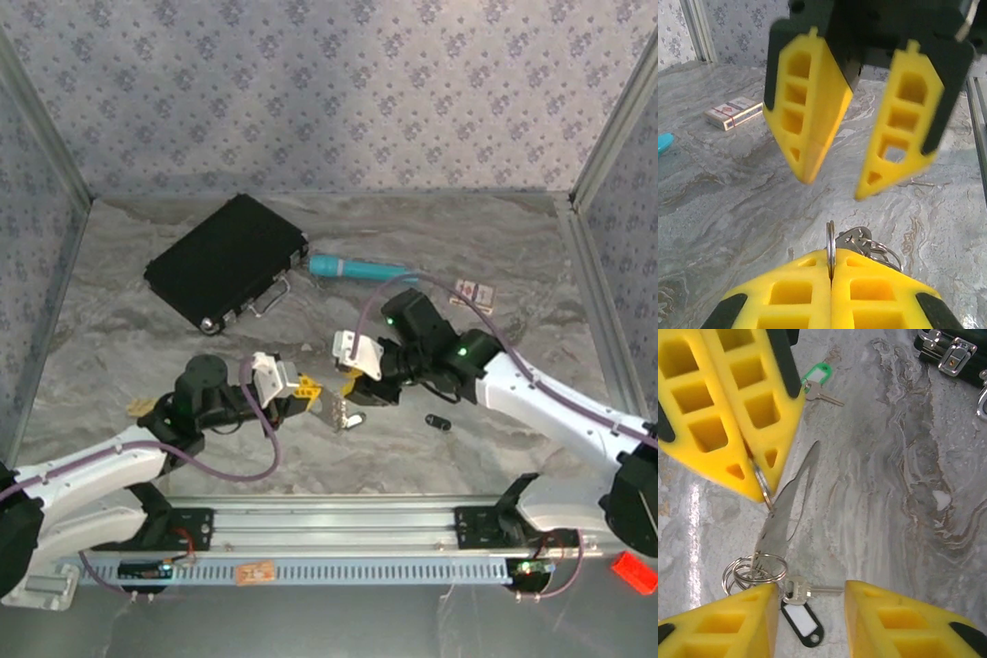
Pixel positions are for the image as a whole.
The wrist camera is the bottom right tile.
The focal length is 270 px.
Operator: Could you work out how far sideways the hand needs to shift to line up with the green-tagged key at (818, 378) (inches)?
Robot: 0.5 in right or so.
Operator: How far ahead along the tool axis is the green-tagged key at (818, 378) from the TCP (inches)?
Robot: Approximately 10.9 in.
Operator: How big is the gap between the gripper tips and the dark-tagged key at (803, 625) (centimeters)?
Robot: About 15.7 cm straight-line.
